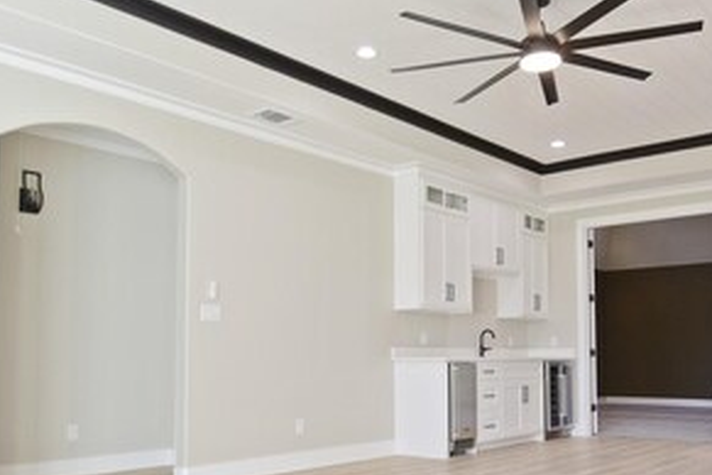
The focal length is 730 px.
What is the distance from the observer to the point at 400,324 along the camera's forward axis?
711cm

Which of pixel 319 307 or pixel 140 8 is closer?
pixel 140 8

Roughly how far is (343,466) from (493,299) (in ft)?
9.59

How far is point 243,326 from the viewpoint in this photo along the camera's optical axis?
578cm

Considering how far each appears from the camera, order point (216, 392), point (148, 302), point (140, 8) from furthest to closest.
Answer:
point (148, 302), point (216, 392), point (140, 8)

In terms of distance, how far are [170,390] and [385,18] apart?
3.82 m

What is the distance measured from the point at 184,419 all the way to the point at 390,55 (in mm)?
2942

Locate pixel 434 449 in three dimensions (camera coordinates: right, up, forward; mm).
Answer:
(721, -1934, 6463)

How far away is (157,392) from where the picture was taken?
6.58m

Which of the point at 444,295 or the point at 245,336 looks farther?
the point at 444,295

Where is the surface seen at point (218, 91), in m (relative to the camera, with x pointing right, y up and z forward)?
(-0.92, 0.99, 5.43)

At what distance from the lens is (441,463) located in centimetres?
612

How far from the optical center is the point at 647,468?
551 centimetres

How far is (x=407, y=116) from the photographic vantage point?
6361mm

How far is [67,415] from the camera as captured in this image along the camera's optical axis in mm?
5997

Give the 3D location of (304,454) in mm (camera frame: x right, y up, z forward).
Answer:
(-409, -1808, 6017)

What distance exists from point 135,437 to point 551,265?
497 centimetres

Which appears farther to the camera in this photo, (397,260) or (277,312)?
(397,260)

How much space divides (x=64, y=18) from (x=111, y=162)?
84.7 inches

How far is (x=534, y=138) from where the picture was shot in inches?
275

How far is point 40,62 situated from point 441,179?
367cm

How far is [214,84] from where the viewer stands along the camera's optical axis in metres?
5.32

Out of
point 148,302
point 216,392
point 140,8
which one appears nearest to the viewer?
point 140,8
